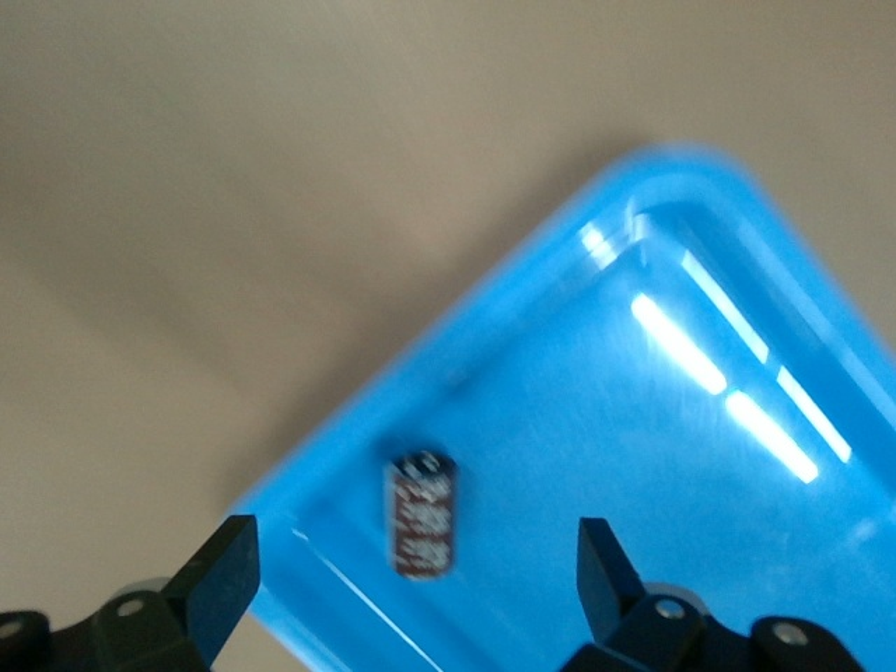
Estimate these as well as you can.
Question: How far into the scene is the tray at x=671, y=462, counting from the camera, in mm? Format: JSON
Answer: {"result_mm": 233}

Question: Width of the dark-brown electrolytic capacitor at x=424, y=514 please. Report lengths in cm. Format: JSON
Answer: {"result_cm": 2.6}

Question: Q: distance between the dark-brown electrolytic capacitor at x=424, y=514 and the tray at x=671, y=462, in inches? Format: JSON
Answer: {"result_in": 4.3}

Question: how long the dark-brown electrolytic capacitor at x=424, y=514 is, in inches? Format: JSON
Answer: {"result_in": 2.0}

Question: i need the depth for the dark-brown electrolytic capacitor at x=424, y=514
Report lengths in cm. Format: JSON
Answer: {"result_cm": 21.0}

